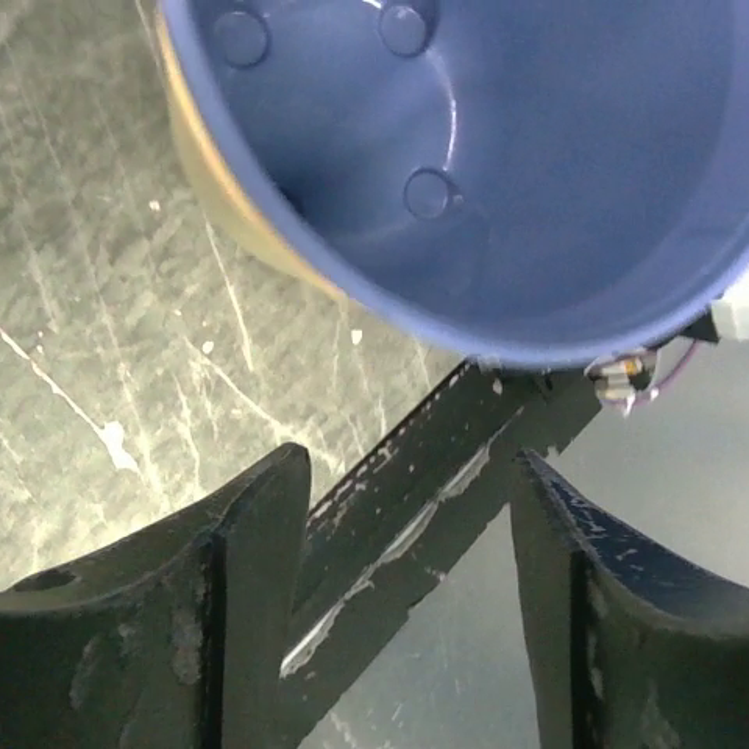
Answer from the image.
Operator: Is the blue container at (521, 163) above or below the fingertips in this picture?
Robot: above
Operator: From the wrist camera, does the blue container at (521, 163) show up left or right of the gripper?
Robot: right
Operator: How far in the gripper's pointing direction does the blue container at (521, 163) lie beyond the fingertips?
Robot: 225 millimetres
